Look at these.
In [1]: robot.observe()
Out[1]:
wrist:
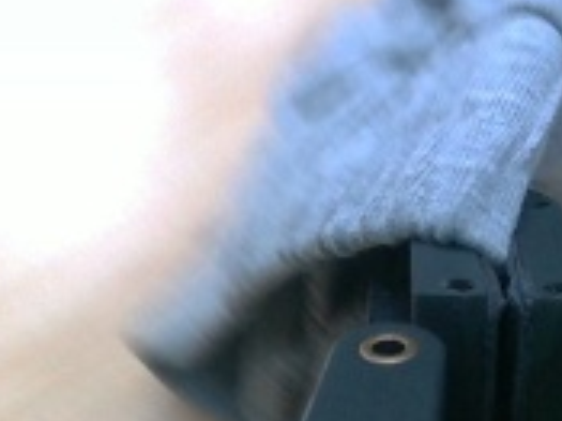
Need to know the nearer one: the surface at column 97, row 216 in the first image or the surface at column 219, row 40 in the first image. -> The surface at column 97, row 216 in the first image.
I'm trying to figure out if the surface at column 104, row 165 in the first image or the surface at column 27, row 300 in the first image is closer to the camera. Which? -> The surface at column 27, row 300 in the first image.
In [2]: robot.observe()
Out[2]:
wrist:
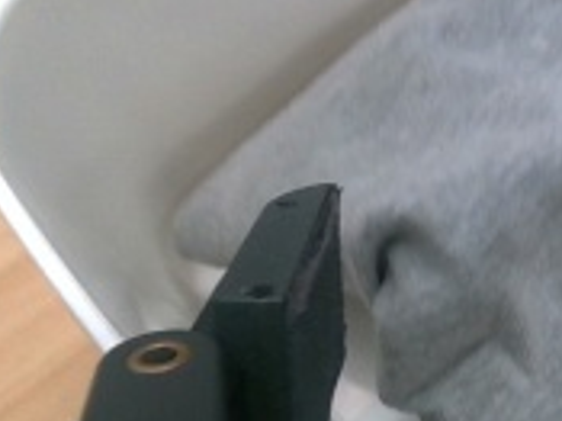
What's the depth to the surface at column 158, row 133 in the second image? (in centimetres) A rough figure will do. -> Around 17 centimetres.
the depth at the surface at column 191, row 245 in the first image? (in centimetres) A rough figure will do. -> Around 28 centimetres.
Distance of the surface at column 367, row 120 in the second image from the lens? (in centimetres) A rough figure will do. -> Around 16 centimetres.
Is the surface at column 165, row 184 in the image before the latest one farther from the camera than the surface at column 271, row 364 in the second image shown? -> Yes.
